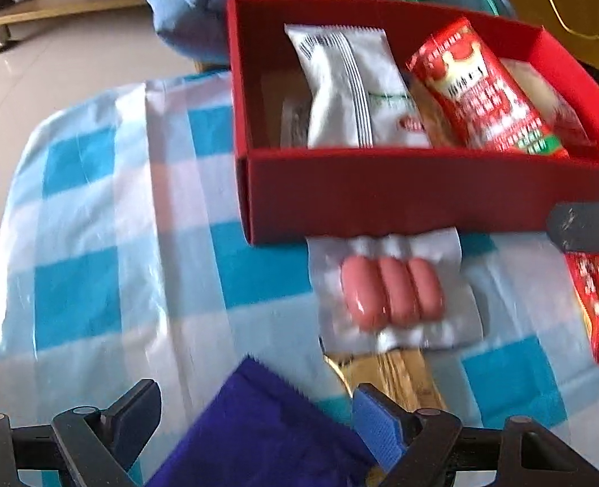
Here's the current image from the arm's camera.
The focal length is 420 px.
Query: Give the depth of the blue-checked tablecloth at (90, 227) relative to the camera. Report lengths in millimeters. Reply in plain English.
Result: Close to 234 mm.
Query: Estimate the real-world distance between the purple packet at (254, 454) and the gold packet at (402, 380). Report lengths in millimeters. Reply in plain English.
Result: Roughly 77 mm.
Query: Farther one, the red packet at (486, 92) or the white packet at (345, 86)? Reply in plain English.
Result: Looks like the red packet.
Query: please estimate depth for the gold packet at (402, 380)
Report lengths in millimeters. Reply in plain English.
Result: 188 mm from the camera.
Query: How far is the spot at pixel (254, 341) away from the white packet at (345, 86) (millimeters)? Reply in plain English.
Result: Best guess: 142 mm.
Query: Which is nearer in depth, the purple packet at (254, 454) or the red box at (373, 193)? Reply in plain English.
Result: Going with the purple packet.
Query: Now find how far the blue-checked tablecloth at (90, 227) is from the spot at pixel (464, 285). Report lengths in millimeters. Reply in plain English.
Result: It's about 221 mm.
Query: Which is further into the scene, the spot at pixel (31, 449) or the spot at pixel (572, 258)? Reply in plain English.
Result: Probably the spot at pixel (572, 258).
